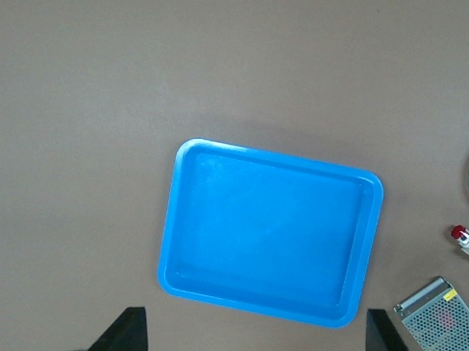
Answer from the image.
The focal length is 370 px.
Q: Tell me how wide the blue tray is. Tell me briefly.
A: Something like 335 millimeters.
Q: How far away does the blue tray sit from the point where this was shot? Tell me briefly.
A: Estimated at 626 millimeters.
